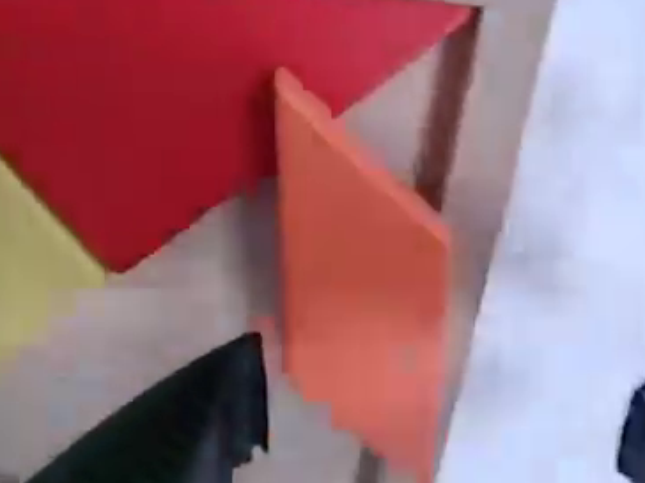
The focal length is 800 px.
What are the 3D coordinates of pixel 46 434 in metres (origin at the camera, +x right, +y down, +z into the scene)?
(-0.052, 0.037, 0.153)

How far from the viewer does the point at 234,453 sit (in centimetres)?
11.2

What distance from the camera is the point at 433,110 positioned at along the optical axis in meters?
0.120

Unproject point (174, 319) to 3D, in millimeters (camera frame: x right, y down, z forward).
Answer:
(-26, 14, 140)

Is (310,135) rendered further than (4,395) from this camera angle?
No

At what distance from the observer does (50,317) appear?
0.137 m

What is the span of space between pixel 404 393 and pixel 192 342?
0.040m

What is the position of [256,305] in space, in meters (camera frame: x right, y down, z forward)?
(-0.012, 0.011, 0.138)

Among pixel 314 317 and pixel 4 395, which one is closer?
pixel 314 317

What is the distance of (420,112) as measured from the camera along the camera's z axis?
0.121m

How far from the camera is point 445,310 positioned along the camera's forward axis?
133 mm

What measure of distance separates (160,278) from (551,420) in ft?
0.255

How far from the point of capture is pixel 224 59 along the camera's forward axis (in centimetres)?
11.3

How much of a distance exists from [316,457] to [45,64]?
85 millimetres

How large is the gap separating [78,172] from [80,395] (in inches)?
1.89

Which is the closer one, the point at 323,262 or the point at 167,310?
the point at 323,262

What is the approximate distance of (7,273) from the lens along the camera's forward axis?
0.129 meters

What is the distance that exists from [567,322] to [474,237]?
0.030 metres

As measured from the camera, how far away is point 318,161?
11.2 cm

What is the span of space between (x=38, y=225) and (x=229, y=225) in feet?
0.098

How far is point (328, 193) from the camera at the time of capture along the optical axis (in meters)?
0.114
